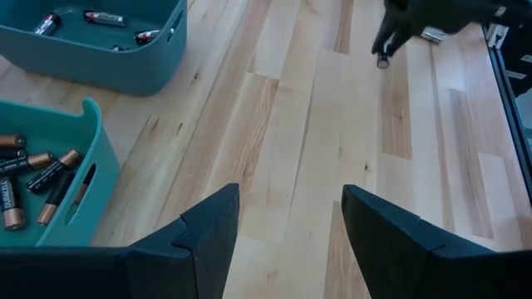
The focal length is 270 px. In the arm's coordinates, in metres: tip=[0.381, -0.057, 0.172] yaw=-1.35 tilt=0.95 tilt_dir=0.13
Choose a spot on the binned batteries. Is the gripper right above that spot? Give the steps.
Binned batteries: pixel (33, 179)
Spot straight below the gripper: (257, 274)
Offset right in the picture ≈ -0.207 m
Offset up in the picture ≈ 0.070 m
Picture right, in the arm's axes = (cos(yaw), sin(yaw)) = (cos(-1.35), sin(-1.35)) = (0.219, -0.976)
Picture up, in the arm's axes = (-sin(yaw), cos(yaw)) = (0.976, 0.219)
Move = offset right × picture right + offset up × picture up = -0.207 × (0.219, -0.976) + 0.070 × (0.976, 0.219) = (0.023, 0.217) m
Target = tip + move = (0.381, -0.057) + (0.023, 0.217) = (0.404, 0.160) m
Distance to move = √(0.023² + 0.217²) = 0.218 m
Lined up (within 0.02 m)? 0.218 ≥ 0.02, so no
